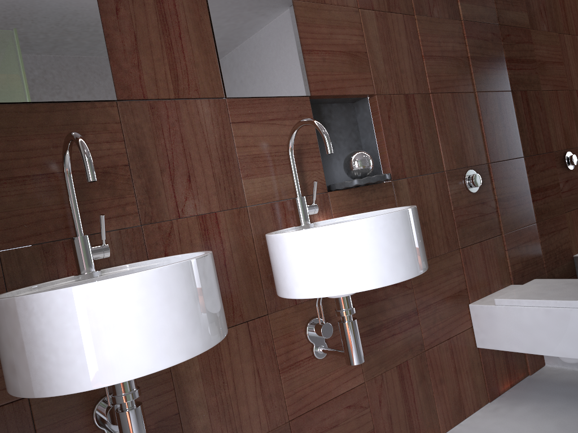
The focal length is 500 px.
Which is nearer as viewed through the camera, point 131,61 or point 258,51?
point 131,61

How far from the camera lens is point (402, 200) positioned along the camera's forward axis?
1.84 meters

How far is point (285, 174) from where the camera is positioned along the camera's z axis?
1.54 m

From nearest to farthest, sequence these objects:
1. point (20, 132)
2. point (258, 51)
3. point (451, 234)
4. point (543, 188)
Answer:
point (20, 132) < point (258, 51) < point (451, 234) < point (543, 188)

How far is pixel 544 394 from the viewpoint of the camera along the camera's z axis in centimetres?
200

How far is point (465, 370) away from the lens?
6.41 feet

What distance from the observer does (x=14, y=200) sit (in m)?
1.09

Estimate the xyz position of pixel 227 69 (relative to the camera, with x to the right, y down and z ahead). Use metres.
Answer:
(-0.18, -0.43, 1.45)

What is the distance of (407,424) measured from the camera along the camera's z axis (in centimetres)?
173

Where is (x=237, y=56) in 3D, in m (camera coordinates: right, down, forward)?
(-0.15, -0.47, 1.47)

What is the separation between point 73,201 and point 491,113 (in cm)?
184

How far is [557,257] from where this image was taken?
7.61ft

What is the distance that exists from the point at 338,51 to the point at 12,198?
3.72ft

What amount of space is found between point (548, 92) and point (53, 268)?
2.13m

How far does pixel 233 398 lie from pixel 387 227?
2.05ft

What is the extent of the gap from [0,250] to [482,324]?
1.68m

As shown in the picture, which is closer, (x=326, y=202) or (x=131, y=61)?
(x=131, y=61)

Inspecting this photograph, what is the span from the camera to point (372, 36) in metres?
1.84

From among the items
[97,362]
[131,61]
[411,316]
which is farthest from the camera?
[411,316]

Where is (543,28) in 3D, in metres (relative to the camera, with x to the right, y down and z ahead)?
(1.12, -0.83, 2.21)

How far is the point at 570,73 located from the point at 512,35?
0.33m

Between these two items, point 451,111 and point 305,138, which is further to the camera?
point 451,111

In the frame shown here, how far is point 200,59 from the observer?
1.40m
